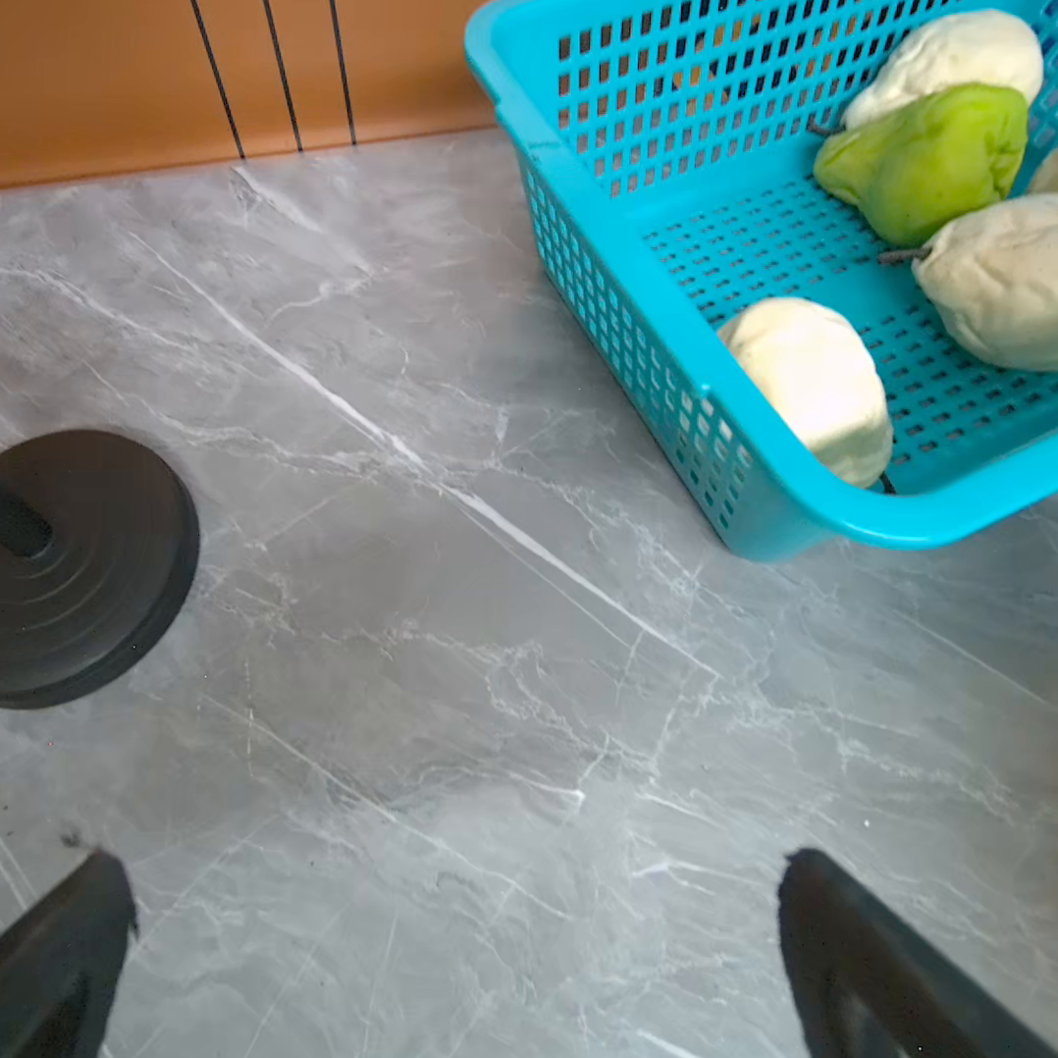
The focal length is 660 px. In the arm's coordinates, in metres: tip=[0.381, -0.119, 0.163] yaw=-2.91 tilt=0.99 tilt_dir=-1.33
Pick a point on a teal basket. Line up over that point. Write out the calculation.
Teal basket: at (659, 69)
Going straight down, the gripper lands at: (462, 910)
Gap right in the picture ~ 0.096 m
Gap up in the picture ~ 0.334 m
Picture right, in the arm's axes = (cos(yaw), sin(yaw)) = (cos(-2.91), sin(-2.91)) = (-0.973, -0.230)
Picture up, in the arm's axes = (-sin(yaw), cos(yaw)) = (0.230, -0.973)
Move = gap right * picture right + gap up * picture up = 0.096 * (-0.973, -0.230) + 0.334 * (0.230, -0.973) = (-0.017, -0.347) m
Goal = tip + move = (0.381, -0.119) + (-0.017, -0.347) = (0.364, -0.466) m
Length of the move = sqrt((-0.017)**2 + (-0.347)**2) = 0.347 m
Lined up before the move (within 0.02 m)? 0.347 >= 0.02, so no
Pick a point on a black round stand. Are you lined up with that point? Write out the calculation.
Black round stand: at (24, 629)
Going straight down, the gripper lands at: (462, 910)
Gap right in the picture ~ -0.169 m
Gap up in the picture ~ 0.088 m
Picture right, in the arm's axes = (cos(yaw), sin(yaw)) = (cos(-2.91), sin(-2.91)) = (-0.973, -0.230)
Picture up, in the arm's axes = (-sin(yaw), cos(yaw)) = (0.230, -0.973)
Move = gap right * picture right + gap up * picture up = -0.169 * (-0.973, -0.230) + 0.088 * (0.230, -0.973) = (0.185, -0.047) m
Goal = tip + move = (0.381, -0.119) + (0.185, -0.047) = (0.566, -0.166) m
Length of the move = sqrt(0.185**2 + (-0.047)**2) = 0.191 m
Lined up (within 0.02 m)? 0.191 >= 0.02, so no
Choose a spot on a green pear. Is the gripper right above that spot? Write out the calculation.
Green pear: at (921, 167)
Going straight down, the gripper lands at: (462, 910)
Gap right in the picture ~ 0.222 m
Gap up in the picture ~ 0.292 m
Picture right, in the arm's axes = (cos(yaw), sin(yaw)) = (cos(-2.91), sin(-2.91)) = (-0.973, -0.230)
Picture up, in the arm's axes = (-sin(yaw), cos(yaw)) = (0.230, -0.973)
Move = gap right * picture right + gap up * picture up = 0.222 * (-0.973, -0.230) + 0.292 * (0.230, -0.973) = (-0.149, -0.335) m
Goal = tip + move = (0.381, -0.119) + (-0.149, -0.335) = (0.232, -0.454) m
Length of the move = sqrt((-0.149)**2 + (-0.335)**2) = 0.367 m
Lined up (within 0.02 m)? 0.367 >= 0.02, so no
